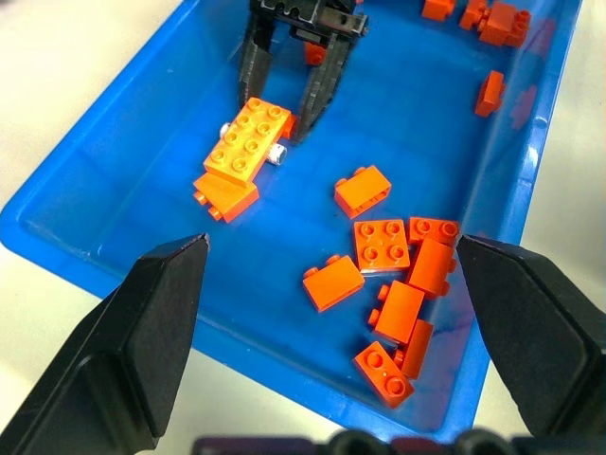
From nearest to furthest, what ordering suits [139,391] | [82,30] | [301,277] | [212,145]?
[139,391] < [301,277] < [212,145] < [82,30]

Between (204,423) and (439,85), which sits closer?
(204,423)

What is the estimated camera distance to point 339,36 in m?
0.227

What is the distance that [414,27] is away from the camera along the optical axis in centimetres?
28.6

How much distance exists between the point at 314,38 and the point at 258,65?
0.135ft

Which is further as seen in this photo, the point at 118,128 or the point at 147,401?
the point at 118,128

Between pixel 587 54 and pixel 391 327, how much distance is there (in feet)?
0.876

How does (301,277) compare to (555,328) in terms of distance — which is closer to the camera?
(555,328)

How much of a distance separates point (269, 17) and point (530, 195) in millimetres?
187

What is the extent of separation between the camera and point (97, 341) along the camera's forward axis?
0.060 m

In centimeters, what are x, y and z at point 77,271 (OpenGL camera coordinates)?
(-9.8, -1.8, -16.0)

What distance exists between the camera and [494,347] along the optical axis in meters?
0.083

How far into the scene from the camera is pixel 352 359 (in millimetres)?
186

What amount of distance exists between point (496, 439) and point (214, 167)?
0.195 metres

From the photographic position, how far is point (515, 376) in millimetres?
76

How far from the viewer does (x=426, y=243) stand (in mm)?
206

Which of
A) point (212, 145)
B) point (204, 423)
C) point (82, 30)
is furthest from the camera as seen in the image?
point (82, 30)

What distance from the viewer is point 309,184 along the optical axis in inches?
9.27

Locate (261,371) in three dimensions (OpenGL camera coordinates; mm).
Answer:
(-16, -55, -144)

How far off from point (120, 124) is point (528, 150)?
0.217 metres

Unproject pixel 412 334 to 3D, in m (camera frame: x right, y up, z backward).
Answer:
(0.055, -0.053, -0.188)

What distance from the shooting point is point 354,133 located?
0.249 metres

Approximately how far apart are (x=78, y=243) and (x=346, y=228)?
15.2cm
